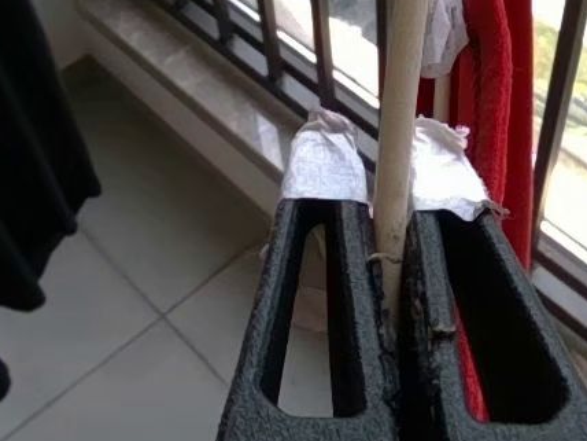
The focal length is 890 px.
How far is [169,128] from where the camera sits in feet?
6.033

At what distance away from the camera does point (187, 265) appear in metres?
1.649

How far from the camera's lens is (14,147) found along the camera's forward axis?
0.853 m

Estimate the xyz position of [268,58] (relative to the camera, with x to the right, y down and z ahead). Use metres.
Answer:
(-0.043, -0.281, 1.536)

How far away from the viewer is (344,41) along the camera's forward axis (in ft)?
4.586

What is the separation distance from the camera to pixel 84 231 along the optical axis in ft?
5.618

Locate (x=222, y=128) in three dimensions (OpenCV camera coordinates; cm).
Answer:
(-11.9, -15.8, 152.4)

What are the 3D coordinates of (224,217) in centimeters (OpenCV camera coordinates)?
(-13.1, -0.7, 170.9)

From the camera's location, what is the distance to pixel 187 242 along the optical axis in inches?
66.18

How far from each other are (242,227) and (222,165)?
0.125 metres

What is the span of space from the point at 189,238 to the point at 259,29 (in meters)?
0.411

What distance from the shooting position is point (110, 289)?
163.2 cm

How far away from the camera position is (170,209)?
173.2 cm

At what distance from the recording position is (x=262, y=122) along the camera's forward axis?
1495 millimetres
